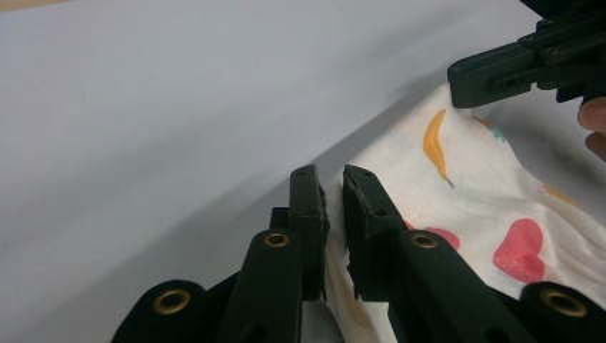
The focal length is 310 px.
The cloth at 493,215 is how far from the camera? [mm] Leave out the unit.
=> 139
How do the spot at pixel 269,35 and the spot at pixel 105,292 compare, which is closer to the camera?
=> spot at pixel 105,292
Work out how far the spot at pixel 243,95 is from the camera's viewpoint. [mm] Leave out the unit.
=> 173
Which has the larger depth value, the spot at pixel 257,103 or the spot at pixel 60,270?
=> spot at pixel 257,103
The spot at pixel 35,200 or the spot at pixel 553,249: which one is nearer the camera?
=> spot at pixel 35,200
